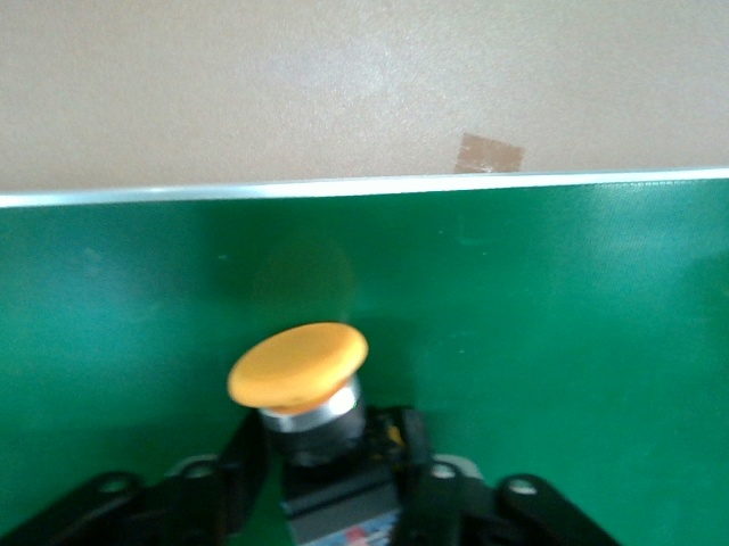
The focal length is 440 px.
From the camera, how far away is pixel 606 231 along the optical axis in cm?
13.8

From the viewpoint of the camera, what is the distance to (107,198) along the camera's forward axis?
0.123 metres

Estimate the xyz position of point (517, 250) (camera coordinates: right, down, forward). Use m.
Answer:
(0.047, -0.007, 0.137)

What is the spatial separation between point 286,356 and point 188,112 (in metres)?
0.117

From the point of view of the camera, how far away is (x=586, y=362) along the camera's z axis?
14.9 cm

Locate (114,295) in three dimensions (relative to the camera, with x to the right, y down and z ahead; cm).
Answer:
(-7.6, 0.6, 13.1)

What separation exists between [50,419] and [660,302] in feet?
0.664

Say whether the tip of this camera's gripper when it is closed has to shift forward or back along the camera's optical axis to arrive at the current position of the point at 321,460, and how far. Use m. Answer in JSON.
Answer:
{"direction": "back", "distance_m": 0.042}

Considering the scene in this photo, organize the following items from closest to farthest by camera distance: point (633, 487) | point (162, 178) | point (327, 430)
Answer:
point (327, 430), point (633, 487), point (162, 178)

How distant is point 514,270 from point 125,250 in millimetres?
117

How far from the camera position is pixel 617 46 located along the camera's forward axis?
190 mm

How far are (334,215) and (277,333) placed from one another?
4.2 centimetres

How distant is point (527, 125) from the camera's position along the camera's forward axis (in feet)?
0.640

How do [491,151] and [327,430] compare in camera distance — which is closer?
[327,430]

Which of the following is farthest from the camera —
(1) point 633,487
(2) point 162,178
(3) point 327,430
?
(2) point 162,178

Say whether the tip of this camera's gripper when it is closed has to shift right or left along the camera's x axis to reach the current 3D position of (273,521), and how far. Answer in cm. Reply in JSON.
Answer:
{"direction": "left", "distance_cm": 2.2}

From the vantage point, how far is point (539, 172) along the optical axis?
0.659 feet

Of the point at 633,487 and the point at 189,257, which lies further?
the point at 633,487

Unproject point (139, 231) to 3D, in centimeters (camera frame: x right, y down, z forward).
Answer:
(-6.6, -1.3, 12.6)

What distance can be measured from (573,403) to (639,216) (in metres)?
0.066

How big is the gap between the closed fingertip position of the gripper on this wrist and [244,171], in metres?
0.115

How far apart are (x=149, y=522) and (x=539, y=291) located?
125 mm

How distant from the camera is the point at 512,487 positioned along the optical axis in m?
0.106

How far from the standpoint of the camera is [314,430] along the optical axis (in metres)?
0.120

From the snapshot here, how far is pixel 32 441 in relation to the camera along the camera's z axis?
140 mm

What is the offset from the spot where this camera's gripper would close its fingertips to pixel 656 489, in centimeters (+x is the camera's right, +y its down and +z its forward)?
(12.0, 2.1, 0.0)
